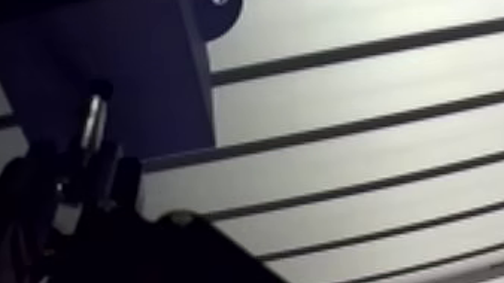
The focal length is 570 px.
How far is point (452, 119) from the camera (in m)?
0.311
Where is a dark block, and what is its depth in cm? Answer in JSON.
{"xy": [88, 20], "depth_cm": 19.6}
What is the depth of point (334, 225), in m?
0.361
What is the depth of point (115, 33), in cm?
20.0
